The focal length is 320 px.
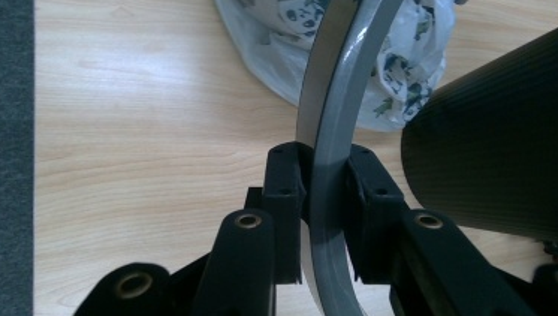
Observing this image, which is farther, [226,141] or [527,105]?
[226,141]

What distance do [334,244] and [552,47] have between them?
0.969ft

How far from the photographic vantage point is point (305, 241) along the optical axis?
3.79 inches

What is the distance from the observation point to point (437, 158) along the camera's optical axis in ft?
1.21

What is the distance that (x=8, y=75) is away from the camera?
2.799 feet

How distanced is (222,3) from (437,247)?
13.85 inches

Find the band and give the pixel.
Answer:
(326, 168)

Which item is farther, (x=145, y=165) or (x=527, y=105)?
(x=145, y=165)

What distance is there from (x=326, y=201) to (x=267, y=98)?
0.30 meters

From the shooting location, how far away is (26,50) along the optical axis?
0.87 m

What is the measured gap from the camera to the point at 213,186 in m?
0.35

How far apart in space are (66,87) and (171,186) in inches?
5.46

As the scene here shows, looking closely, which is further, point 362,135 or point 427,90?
point 362,135

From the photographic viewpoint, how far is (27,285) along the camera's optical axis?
0.81 metres

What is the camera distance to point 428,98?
389 millimetres

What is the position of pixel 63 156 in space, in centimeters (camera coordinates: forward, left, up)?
(30.9, 20.4, 0.1)

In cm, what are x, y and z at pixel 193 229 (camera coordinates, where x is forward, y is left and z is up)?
(33.8, 8.8, -7.4)

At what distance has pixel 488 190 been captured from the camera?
317 mm
